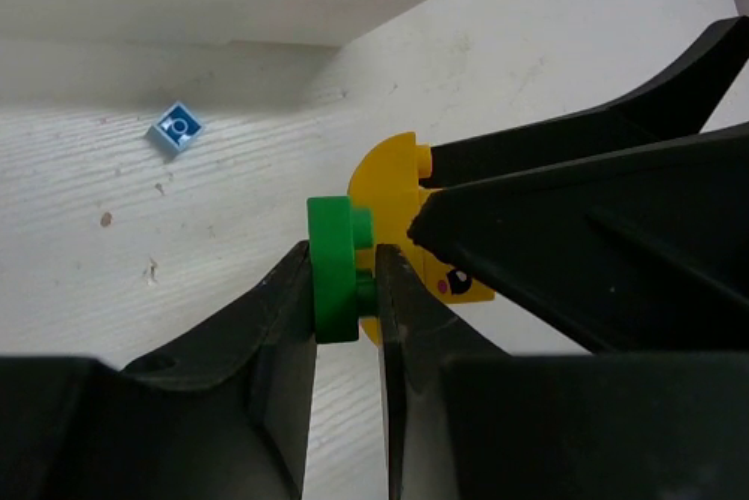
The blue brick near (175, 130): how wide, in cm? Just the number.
1.9
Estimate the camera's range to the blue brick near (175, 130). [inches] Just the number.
9.5
